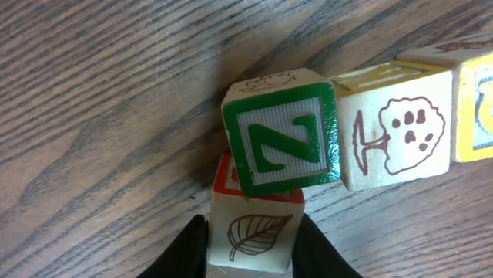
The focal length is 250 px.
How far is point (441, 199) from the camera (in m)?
0.110
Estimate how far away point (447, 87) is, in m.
0.063
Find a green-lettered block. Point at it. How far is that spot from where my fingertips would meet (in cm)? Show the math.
Where the fingertips would meet: at (244, 228), depth ~ 9.5 cm
Green-lettered block: at (280, 104), depth ~ 6.6 cm
Ahead = object depth - fingertip depth = 6.6 - 9.5 = -2.9 cm
Right of the fingertips ~ 1.0 cm
Down from the fingertips ~ -4.3 cm
Distance = sqrt(ahead**2 + right**2 + down**2) = sqrt((-2.9)**2 + 1.0**2 + (-4.3)**2) = 5.3 cm
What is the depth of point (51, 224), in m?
0.121
